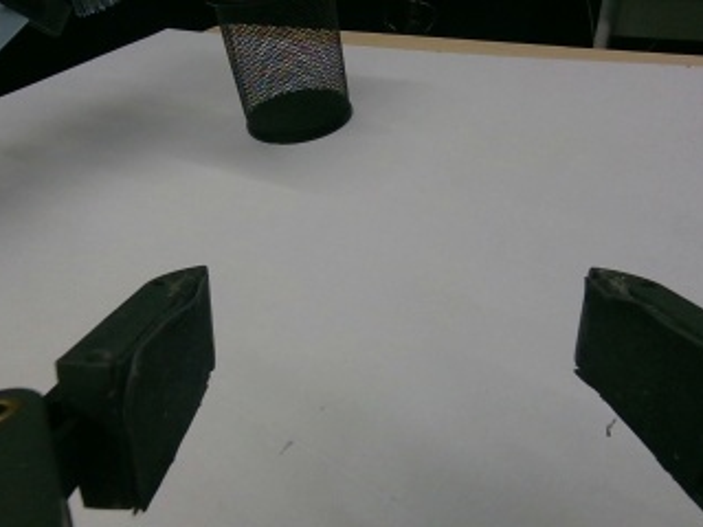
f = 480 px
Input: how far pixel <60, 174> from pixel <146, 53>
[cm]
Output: Roughly 27.1 centimetres.
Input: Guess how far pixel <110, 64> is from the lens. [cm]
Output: Looks like 54.8 centimetres.
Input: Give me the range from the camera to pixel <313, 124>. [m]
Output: It's 0.340 metres away.
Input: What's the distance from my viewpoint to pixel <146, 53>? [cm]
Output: It's roughly 56.0 centimetres from the lens.
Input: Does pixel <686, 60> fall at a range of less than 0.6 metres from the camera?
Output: yes
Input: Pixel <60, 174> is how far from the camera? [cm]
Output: About 35.9 centimetres.
